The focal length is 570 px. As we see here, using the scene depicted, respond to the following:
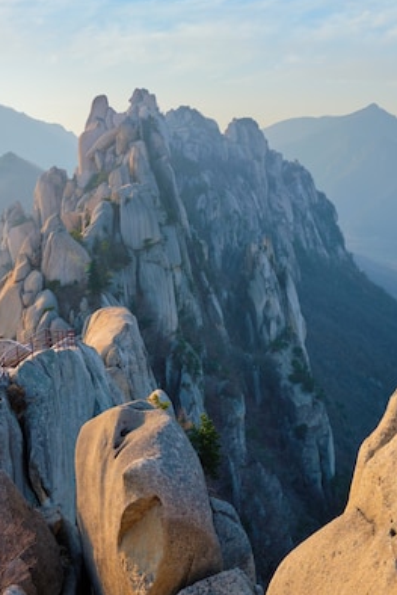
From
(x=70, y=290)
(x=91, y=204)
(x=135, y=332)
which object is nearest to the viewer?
(x=135, y=332)

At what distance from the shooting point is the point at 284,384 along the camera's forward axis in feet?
248

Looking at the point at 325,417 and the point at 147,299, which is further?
the point at 325,417

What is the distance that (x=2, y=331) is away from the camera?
50.0 metres

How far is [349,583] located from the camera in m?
7.15

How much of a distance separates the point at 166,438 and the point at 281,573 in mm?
3706

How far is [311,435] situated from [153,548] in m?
62.0

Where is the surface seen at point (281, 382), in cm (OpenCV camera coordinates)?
(1113, 1153, 7587)

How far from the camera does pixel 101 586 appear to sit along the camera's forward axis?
12.4 metres

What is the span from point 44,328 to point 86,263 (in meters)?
9.84

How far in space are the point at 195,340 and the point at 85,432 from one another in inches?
2019

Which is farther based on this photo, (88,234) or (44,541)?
(88,234)

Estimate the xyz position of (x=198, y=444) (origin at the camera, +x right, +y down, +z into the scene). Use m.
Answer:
(-0.01, 7.26, 27.44)

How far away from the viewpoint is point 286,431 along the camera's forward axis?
72148 millimetres

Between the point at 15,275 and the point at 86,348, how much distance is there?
2869cm

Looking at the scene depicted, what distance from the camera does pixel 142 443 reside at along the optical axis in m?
11.6

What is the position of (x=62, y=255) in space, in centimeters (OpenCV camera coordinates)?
(-1269, -381, 5294)

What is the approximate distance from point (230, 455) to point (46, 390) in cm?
3779

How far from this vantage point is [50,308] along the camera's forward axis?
48.1 meters

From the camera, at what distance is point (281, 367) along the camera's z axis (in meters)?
77.3

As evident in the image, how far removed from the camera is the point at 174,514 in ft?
33.4

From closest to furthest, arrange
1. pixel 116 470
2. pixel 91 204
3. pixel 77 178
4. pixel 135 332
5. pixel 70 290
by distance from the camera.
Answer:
pixel 116 470 < pixel 135 332 < pixel 70 290 < pixel 91 204 < pixel 77 178
